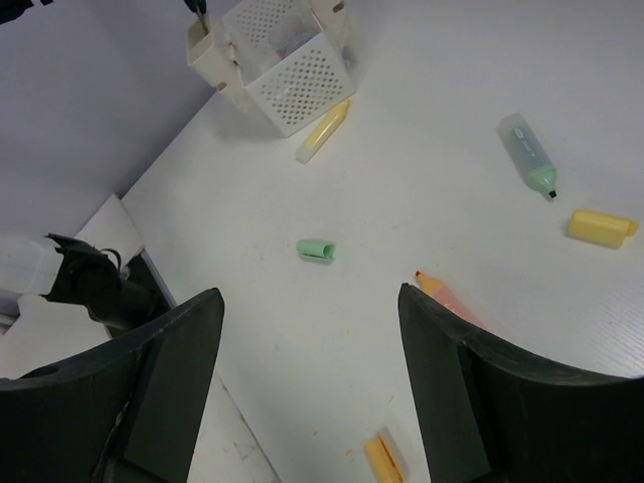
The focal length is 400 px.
With the gripper as reference, the orange-pink marker at (435, 287) sits to the right.
Measured left/right from the fingertips, the yellow marker at (336, 115) sits 2.4 centimeters to the right.
The gap from the gripper tips to the green eraser is around 29.3 centimeters.
Looking down the gripper's axis, the fingertips are behind the yellow marker at (336, 115) by 38.6 centimeters.
